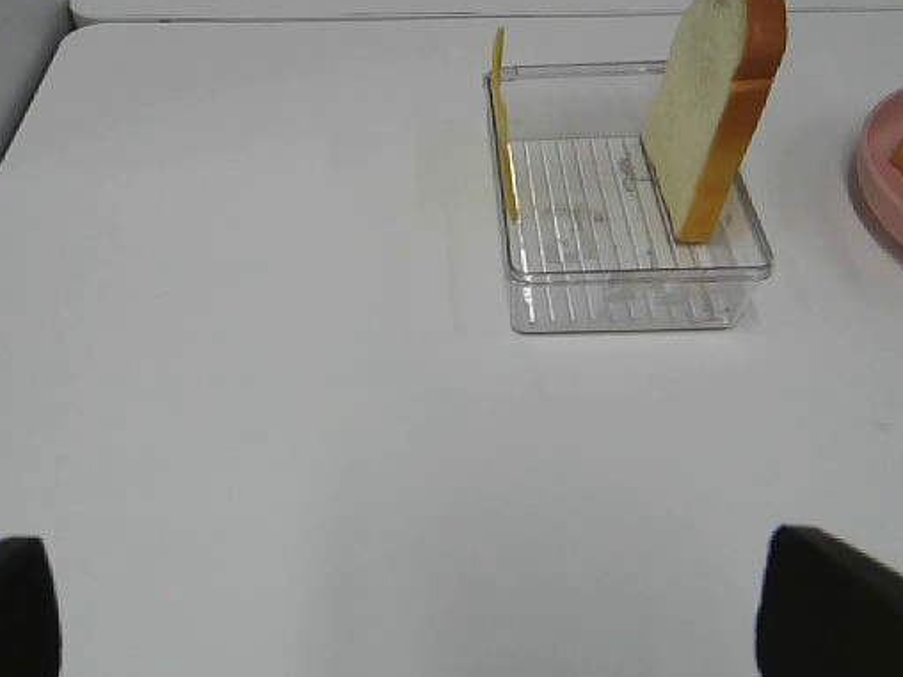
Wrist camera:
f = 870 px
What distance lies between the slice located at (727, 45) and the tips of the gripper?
41.4 cm
